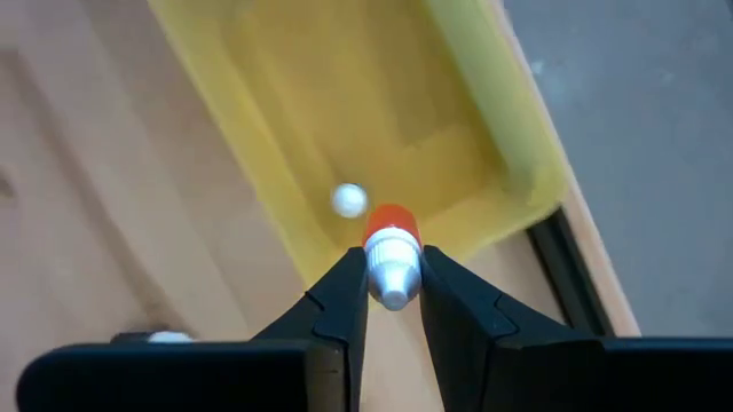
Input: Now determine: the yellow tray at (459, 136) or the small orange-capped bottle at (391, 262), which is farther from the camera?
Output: the yellow tray
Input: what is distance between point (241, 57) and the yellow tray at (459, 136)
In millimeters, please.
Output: 140 mm
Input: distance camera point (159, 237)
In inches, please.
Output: 9.0 in
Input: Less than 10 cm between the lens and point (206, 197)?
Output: no
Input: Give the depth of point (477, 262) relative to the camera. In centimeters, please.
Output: 24.0 cm
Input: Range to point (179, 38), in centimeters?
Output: 21.8 cm
